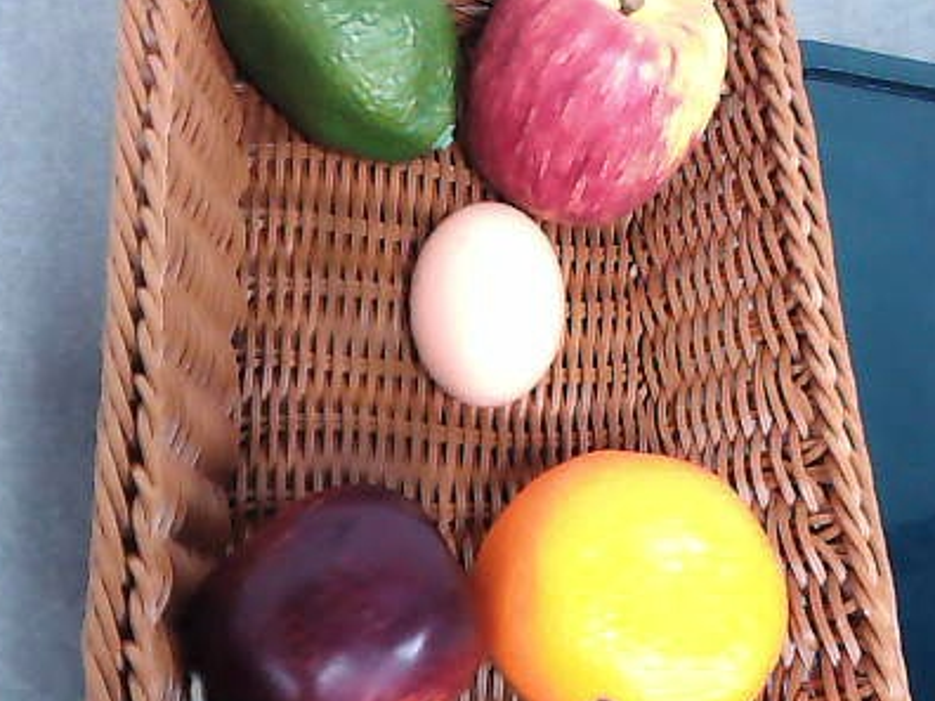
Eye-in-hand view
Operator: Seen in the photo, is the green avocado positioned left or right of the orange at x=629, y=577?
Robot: left
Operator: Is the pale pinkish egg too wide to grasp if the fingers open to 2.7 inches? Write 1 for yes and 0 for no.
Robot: 0
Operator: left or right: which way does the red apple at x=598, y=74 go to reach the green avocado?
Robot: left
